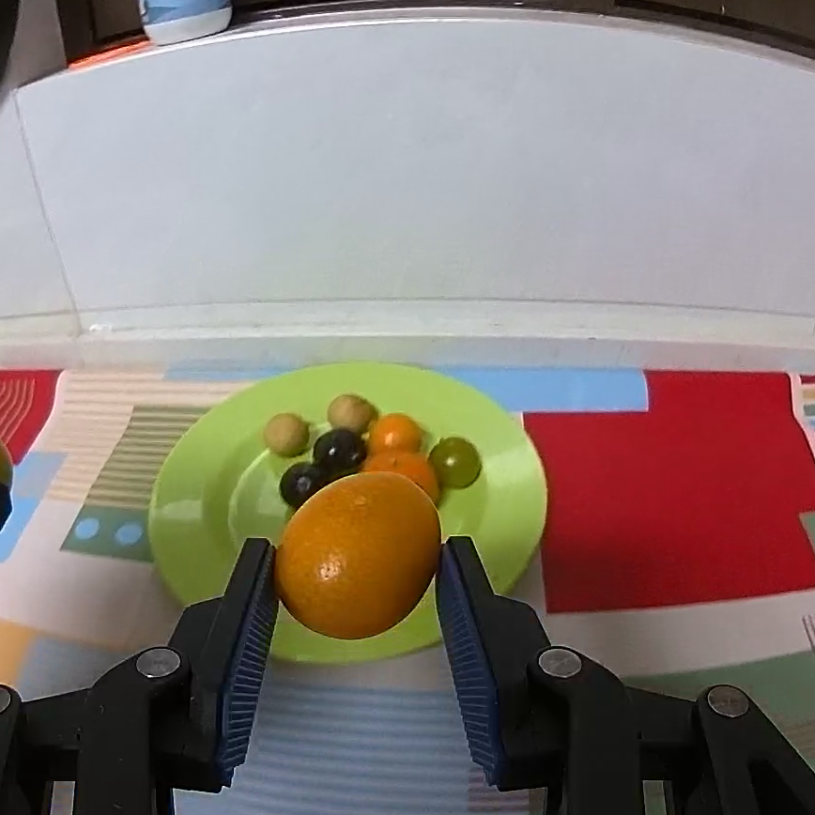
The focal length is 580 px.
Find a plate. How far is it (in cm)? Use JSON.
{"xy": [215, 496], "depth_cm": 32.4}
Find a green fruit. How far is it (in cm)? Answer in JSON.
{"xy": [454, 457], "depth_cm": 31.1}
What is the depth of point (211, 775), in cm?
6.2
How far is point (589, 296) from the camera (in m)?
0.364
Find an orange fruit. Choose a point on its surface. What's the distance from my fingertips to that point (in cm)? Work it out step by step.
Where the fingertips would meet: at (361, 557), depth ≈ 12.9 cm
Orange fruit: at (356, 559), depth ≈ 10.0 cm
Forward = object depth - fingertip depth = 10.0 - 12.9 = -2.9 cm
Right of the fingertips ≈ -0.1 cm
Down from the fingertips ≈ -0.8 cm
Straight-line distance = √(forward² + right² + down²) = √((-2.9)² + (-0.1)² + (-0.8)²) = 3.0 cm
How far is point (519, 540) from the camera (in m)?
0.271
